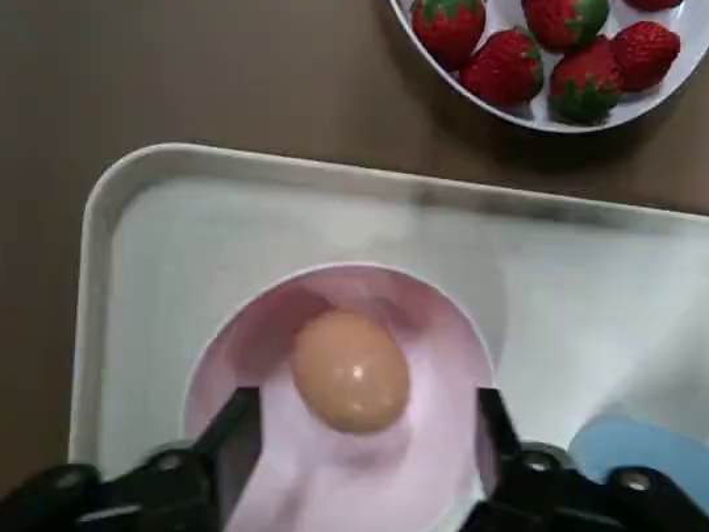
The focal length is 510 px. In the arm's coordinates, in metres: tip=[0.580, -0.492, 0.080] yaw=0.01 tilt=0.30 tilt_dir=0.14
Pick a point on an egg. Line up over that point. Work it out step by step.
Egg: at (350, 370)
Going straight down, the gripper lands at: (362, 400)
Offset right in the image ≈ -0.004 m
Offset up in the image ≈ 0.010 m
Image right, in the arm's axes = (cos(yaw), sin(yaw)) = (cos(0.01), sin(0.01)) = (1.000, 0.010)
Image up, in the arm's axes = (-sin(yaw), cos(yaw)) = (-0.010, 1.000)
Move = offset right * image right + offset up * image up = -0.004 * (1.000, 0.010) + 0.010 * (-0.010, 1.000) = (-0.004, 0.010) m
Target = tip + move = (0.580, -0.492) + (-0.004, 0.010) = (0.576, -0.482) m
Distance to move = sqrt((-0.004)^2 + 0.010^2) = 0.011 m
Already lined up (within 0.02 m)? 0.011 < 0.02, so yes
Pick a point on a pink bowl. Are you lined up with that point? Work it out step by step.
Pink bowl: at (416, 481)
Going straight down, the gripper lands at: (362, 400)
Offset right in the image ≈ 0.033 m
Offset up in the image ≈ -0.059 m
Image right, in the arm's axes = (cos(yaw), sin(yaw)) = (cos(0.01), sin(0.01)) = (1.000, 0.010)
Image up, in the arm's axes = (-sin(yaw), cos(yaw)) = (-0.010, 1.000)
Move = offset right * image right + offset up * image up = 0.033 * (1.000, 0.010) + (-0.059) * (-0.010, 1.000) = (0.034, -0.059) m
Target = tip + move = (0.580, -0.492) + (0.034, -0.059) = (0.614, -0.551) m
Distance to move = sqrt(0.034^2 + (-0.059)^2) = 0.068 m
Lined up (within 0.02 m)? 0.068 >= 0.02, so no
